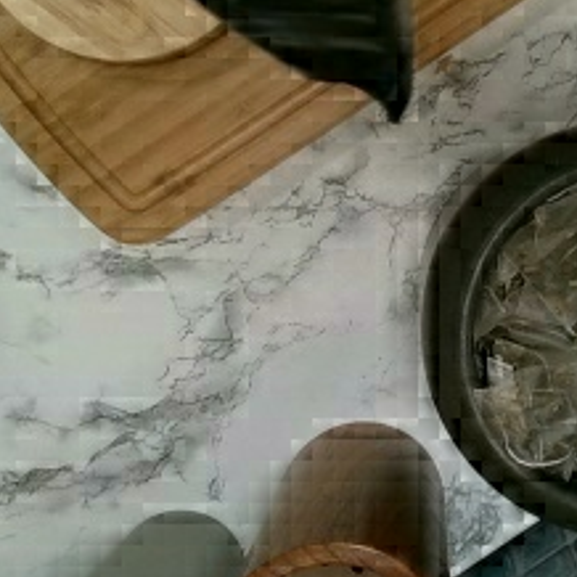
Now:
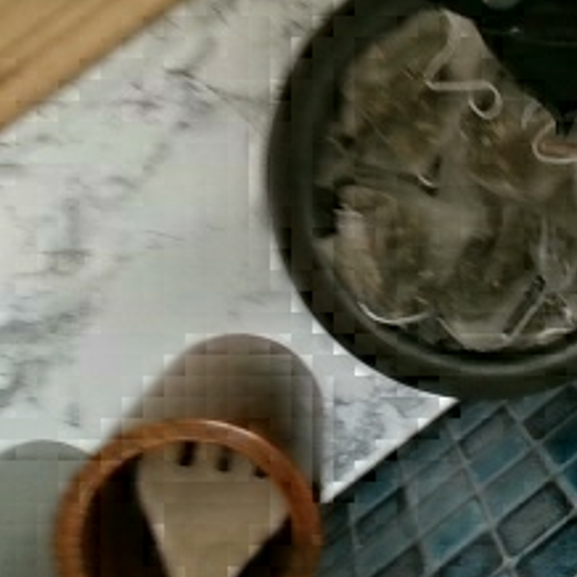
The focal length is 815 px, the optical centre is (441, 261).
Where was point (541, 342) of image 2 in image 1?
out of view
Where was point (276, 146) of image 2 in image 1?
[436, 293]
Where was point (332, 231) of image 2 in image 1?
[483, 381]
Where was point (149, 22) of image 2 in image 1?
[313, 139]
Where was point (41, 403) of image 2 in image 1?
[186, 477]
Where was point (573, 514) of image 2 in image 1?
out of view
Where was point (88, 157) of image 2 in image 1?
[246, 255]
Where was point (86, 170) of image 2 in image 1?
[243, 267]
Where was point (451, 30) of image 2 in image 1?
out of view
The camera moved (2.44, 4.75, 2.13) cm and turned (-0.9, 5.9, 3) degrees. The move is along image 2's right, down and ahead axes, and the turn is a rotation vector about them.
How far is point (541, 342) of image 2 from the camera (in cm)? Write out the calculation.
Match in image 1: out of view, so can't triangulate
Depth by eye ≈ 30.0 cm
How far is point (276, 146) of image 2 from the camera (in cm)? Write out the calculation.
Match in image 1: (436, 293)
Lens distortion: small
With the camera's turn undone = (436, 293) rotated by (0.9, -5.9, -3) degrees = (353, 283)
Parallax in y = 283 - 146 = 137 px
Pixels from centre = 283 - 261 = 22 px
Depth = (focal length × move down - pixels from centre × move ahead) / parallax = (815 × 4.75 - 22 × 2.13) / 137 = (3871.25 - 46.86) / 137 = 3824.39 / 137 = 27.9 cm
